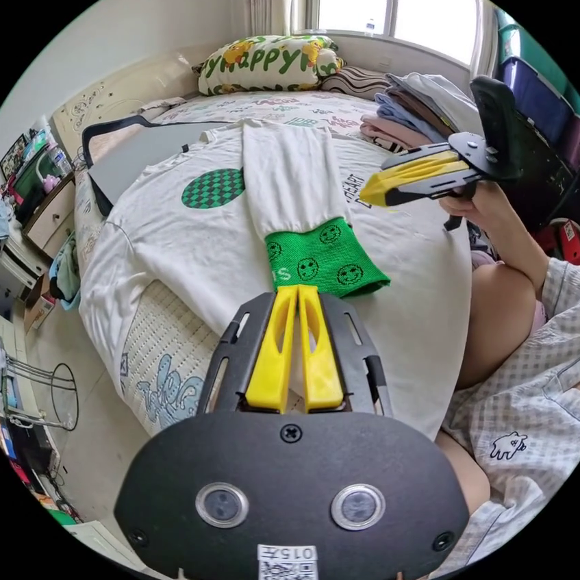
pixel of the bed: (170, 372)
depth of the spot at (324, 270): 20.1 centimeters
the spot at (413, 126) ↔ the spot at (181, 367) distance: 74.1 centimeters
